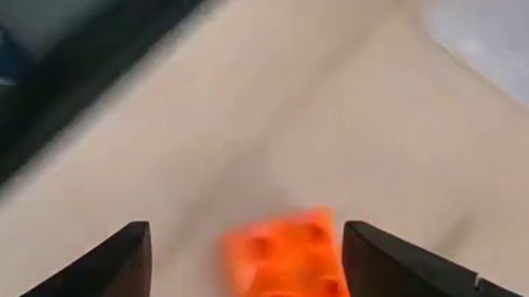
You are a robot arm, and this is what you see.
the small orange block at <281, 260> sideways correction (meters)	0.011 to the right
viewer distance to the small orange block at <281, 260> (meters)	0.138
tool-frame up/down offset to the small orange block at <281, 260> (meters)	0.021 down
